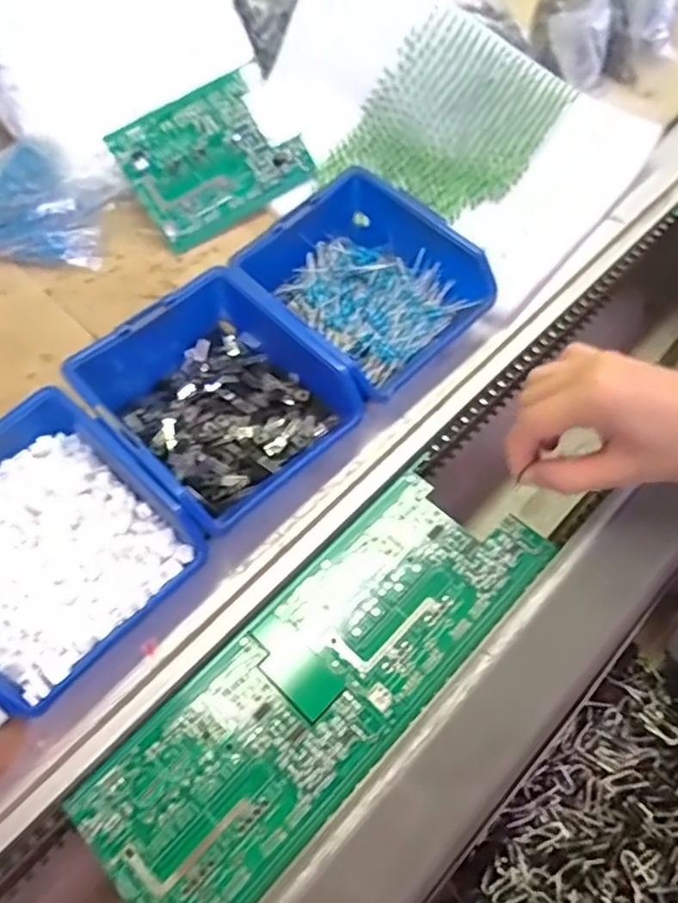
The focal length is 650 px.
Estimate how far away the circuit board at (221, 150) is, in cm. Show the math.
Endpoints: (153, 222), (301, 137)
Physical size ≈ 12.9 cm
Size in the image = √((301 - 153)² + (222 - 137)²) = 171 px
Depth = focal length × physical size / size in the image = 650 × 12.9 / 171 = 49.0 cm
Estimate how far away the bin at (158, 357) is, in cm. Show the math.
Endpoints: (141, 311), (293, 475)
Physical size ≈ 13.4 cm
Size in the image = √((293 - 141)² + (475 - 311)²) = 224 px
Depth = focal length × physical size / size in the image = 650 × 13.4 / 224 = 38.9 cm
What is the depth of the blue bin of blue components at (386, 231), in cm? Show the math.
Endpoints: (304, 202), (446, 346)
Physical size ≈ 13.0 cm
Size in the image = √((446 - 304)² + (346 - 202)²) = 202 px
Depth = focal length × physical size / size in the image = 650 × 13.0 / 202 = 41.8 cm
